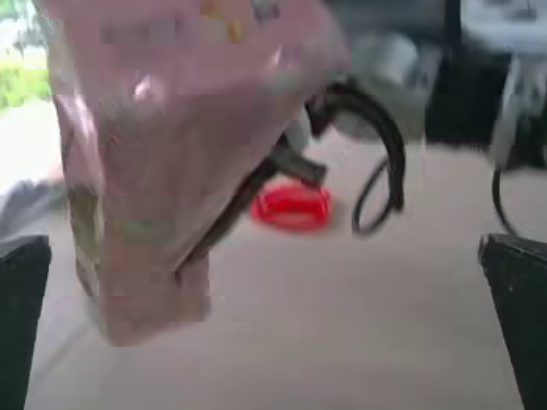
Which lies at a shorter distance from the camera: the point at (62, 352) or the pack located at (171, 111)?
pack located at (171, 111)

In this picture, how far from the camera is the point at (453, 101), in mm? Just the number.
361

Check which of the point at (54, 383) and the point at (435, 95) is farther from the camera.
point at (54, 383)

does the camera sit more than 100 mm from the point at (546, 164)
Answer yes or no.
Yes.

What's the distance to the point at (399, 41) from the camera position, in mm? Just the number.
349

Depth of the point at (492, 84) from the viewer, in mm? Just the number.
358

